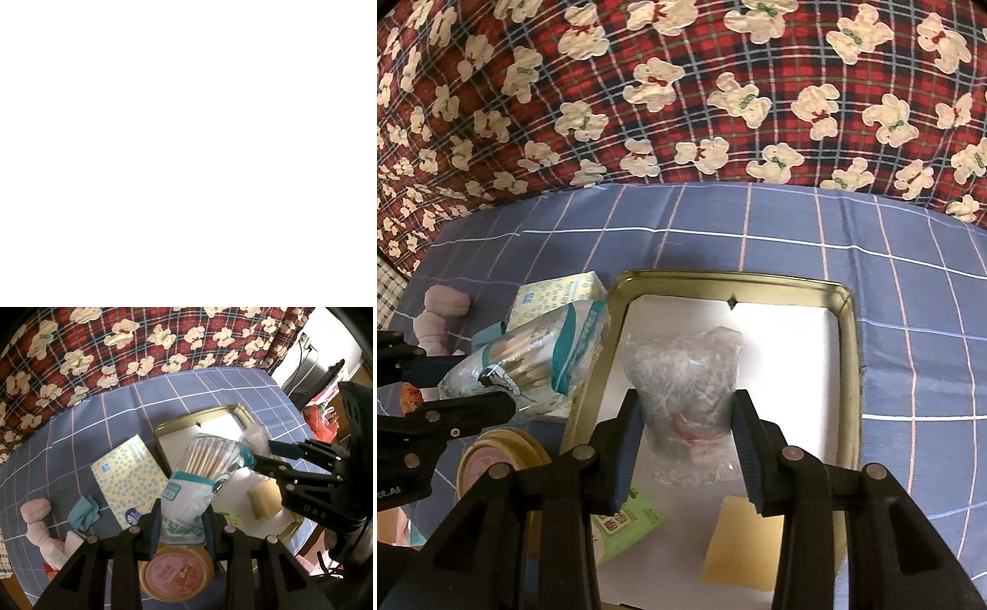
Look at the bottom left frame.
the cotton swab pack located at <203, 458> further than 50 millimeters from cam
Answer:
yes
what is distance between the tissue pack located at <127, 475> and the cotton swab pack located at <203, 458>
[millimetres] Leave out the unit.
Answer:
117
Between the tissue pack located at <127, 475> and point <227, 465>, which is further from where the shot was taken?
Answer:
tissue pack located at <127, 475>
